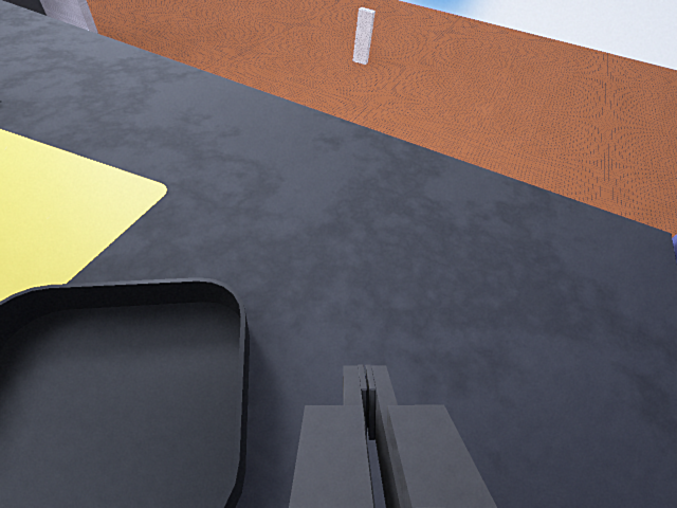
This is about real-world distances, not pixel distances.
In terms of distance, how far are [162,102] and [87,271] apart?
22.2 cm

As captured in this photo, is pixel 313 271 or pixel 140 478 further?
pixel 313 271

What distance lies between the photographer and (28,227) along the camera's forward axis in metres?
0.252

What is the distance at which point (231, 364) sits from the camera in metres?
0.199

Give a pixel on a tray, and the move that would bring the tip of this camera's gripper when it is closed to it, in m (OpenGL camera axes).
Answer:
(124,395), offset (-0.118, -0.021, -0.045)

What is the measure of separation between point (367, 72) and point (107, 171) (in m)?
2.638

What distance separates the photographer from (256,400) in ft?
0.625

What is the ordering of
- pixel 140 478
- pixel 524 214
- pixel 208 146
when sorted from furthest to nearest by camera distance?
1. pixel 208 146
2. pixel 524 214
3. pixel 140 478

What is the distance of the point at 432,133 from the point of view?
2.123 m

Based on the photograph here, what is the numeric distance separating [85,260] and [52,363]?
7.3cm

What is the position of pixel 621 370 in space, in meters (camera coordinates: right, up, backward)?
(0.173, -0.071, -0.221)

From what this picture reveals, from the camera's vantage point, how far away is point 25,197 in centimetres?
27.0

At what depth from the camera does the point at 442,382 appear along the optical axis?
0.206 meters

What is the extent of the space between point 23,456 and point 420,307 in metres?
0.217

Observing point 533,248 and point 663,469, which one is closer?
point 663,469

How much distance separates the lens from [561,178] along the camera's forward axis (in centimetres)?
194.3

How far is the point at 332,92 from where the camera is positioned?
7.699ft

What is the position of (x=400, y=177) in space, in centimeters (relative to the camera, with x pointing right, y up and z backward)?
(5.6, 7.0, -32.8)
